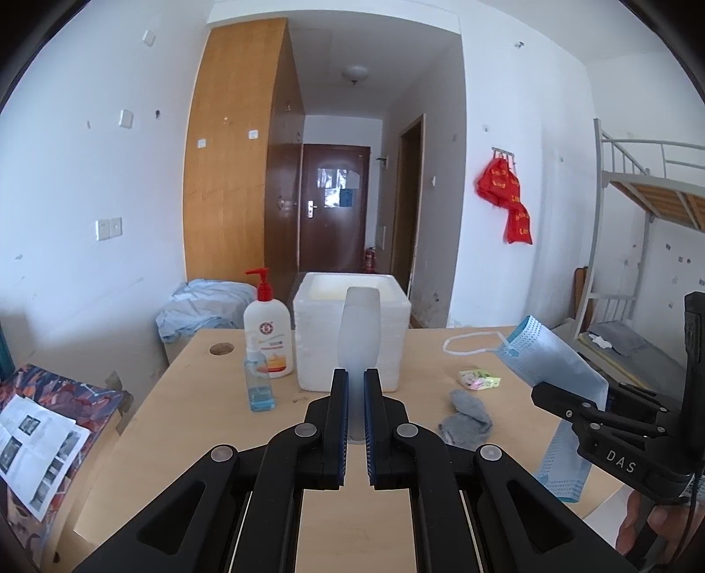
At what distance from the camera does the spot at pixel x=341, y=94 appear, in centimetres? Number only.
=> 258.3
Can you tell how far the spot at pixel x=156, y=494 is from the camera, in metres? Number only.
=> 0.197
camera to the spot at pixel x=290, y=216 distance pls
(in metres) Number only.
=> 2.881
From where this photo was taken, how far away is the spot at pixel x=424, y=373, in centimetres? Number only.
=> 50.2
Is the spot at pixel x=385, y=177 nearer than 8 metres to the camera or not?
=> Yes
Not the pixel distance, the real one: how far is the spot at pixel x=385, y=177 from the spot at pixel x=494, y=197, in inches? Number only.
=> 89.8
